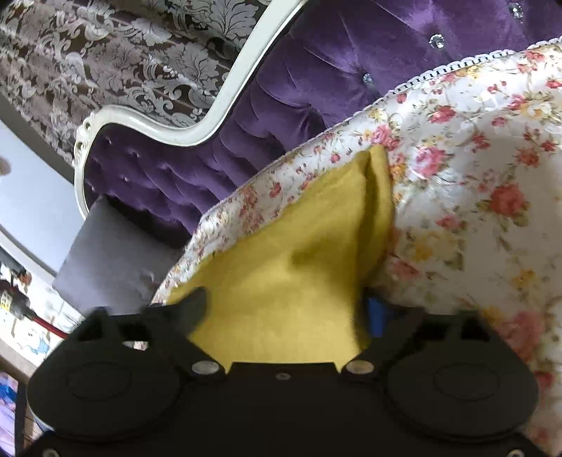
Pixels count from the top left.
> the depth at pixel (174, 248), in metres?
0.710m.
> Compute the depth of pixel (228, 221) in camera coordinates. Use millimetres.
475mm.
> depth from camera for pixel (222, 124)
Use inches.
18.0in.
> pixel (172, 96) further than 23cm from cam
Yes.
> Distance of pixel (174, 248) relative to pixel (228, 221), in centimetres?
32.5cm.
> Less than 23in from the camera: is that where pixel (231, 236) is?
Yes.
